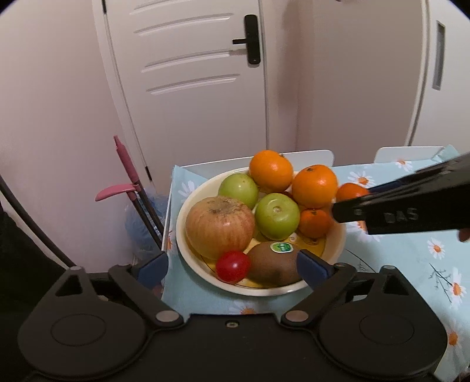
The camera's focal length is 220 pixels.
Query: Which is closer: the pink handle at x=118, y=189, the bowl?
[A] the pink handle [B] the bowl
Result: B
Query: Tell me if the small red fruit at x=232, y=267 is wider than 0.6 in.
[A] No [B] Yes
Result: B
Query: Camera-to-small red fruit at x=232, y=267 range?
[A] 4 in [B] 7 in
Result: B
